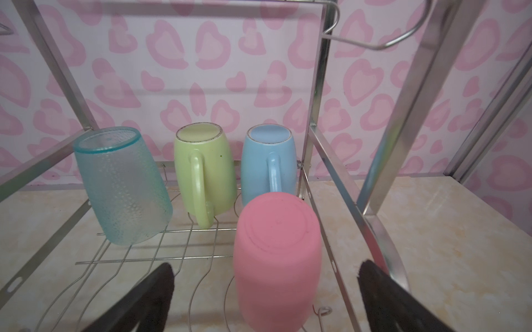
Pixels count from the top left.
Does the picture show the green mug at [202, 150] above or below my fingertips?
Above
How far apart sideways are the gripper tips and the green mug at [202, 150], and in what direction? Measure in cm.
Left 6.9 centimeters
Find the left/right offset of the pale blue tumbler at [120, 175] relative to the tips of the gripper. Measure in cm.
Left 14.5 centimeters
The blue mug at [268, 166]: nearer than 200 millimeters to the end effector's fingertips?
Yes
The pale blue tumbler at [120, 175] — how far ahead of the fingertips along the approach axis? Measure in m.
0.105 meters
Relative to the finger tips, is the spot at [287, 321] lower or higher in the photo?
Lower
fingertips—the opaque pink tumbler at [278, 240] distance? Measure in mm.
29 millimeters
